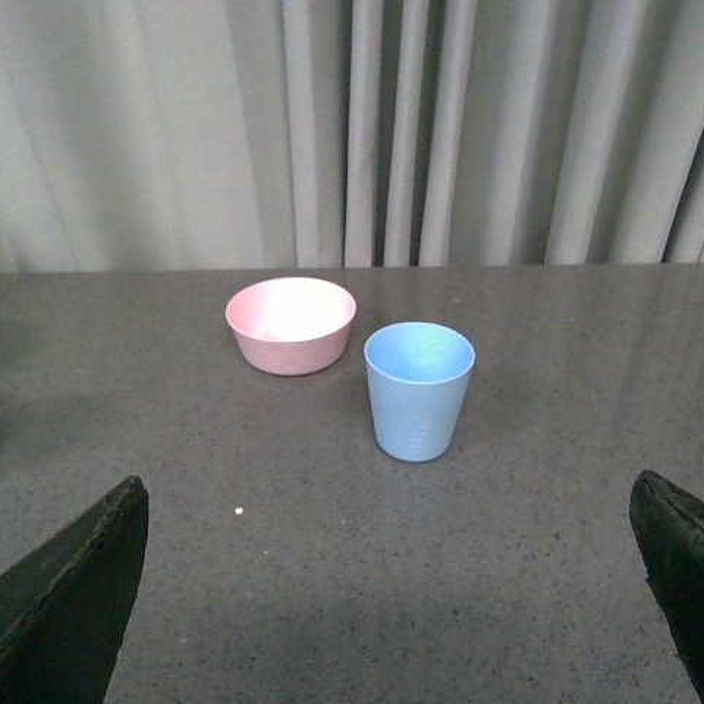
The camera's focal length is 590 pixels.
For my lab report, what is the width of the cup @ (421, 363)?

6.5 centimetres

